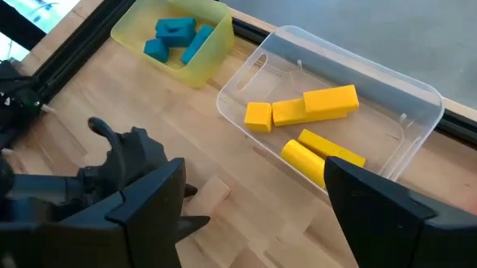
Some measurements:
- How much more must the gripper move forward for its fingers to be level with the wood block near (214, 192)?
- 19.8 centimetres.
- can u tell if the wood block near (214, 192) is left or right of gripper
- Left.
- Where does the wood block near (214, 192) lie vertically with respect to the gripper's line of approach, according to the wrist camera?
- Down 15.2 centimetres.
